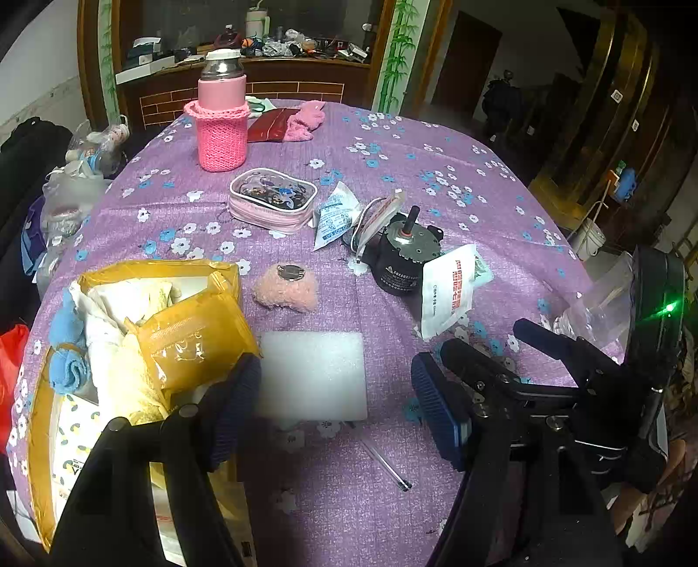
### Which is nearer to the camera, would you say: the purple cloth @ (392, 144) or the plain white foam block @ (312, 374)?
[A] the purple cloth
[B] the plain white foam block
[B]

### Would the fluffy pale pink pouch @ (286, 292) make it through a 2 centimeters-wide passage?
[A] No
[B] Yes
[A]

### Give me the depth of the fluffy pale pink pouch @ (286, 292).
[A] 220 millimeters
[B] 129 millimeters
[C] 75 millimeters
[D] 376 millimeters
[A]

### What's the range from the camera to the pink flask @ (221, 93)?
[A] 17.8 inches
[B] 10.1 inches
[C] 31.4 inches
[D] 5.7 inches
[B]

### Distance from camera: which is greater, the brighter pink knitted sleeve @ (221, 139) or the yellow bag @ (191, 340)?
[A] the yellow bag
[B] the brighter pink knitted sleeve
[B]

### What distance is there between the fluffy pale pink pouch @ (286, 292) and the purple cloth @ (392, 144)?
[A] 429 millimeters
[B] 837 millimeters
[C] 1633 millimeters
[A]

